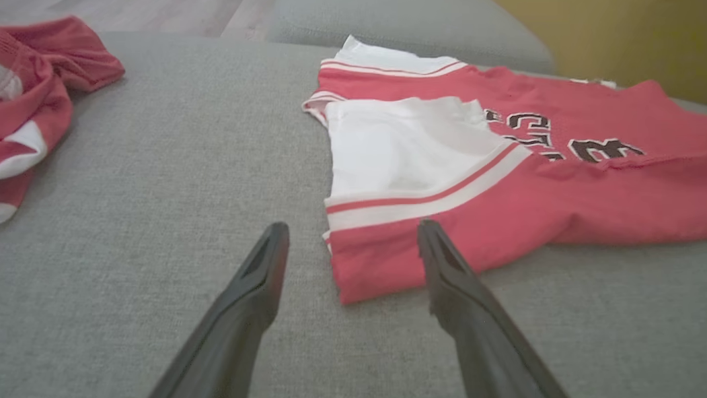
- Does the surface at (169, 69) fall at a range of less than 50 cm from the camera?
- Yes.
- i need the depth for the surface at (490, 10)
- ~72.5 cm.
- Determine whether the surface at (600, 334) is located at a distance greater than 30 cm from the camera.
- No.
